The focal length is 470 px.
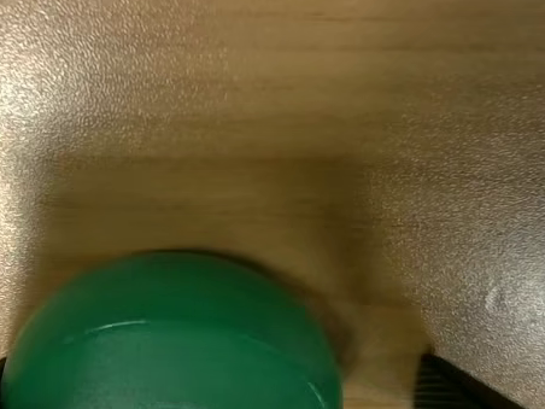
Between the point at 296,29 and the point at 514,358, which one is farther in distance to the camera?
the point at 514,358

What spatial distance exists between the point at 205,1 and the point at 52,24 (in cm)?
2.2

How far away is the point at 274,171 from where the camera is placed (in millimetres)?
76

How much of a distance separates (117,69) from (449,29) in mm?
48

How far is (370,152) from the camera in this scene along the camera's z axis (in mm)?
76

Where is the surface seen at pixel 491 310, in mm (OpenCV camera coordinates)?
(41, 20, 92)

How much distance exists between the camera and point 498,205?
0.082 m

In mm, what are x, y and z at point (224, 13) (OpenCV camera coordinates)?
(-7, -27, 65)

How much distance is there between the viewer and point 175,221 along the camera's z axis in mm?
78

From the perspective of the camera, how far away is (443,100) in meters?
0.074

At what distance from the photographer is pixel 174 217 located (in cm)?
7.8

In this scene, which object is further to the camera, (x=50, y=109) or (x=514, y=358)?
(x=514, y=358)

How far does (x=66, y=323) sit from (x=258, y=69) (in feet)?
0.152

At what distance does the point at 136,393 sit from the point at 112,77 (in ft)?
0.153

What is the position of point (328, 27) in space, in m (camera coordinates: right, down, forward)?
(0.008, -0.025, 0.067)

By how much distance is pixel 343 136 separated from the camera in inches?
2.93

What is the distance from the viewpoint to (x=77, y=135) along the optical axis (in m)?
0.070

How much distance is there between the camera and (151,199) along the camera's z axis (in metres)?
0.076

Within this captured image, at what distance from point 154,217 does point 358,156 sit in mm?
35

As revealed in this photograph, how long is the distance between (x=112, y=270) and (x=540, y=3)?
0.073 metres
